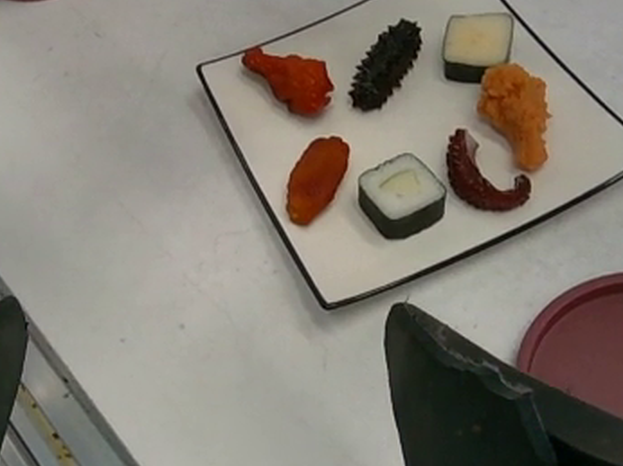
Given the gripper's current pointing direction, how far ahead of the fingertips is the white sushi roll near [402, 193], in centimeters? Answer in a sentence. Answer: The remaining forward travel before the fingers are even with the white sushi roll near [402, 193] is 19.9 centimetres.
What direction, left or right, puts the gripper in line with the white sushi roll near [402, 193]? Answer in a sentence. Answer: In the photo, the white sushi roll near [402, 193] is found to the right of the gripper.
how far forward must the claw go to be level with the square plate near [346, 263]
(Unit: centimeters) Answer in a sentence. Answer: Ignoring sideways offset, the square plate is ahead of the fingertips along the gripper's axis by 17.0 centimetres.
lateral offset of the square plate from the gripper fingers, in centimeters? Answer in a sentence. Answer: The sideways correction needed to align the end effector with the square plate is 7.2 centimetres right.
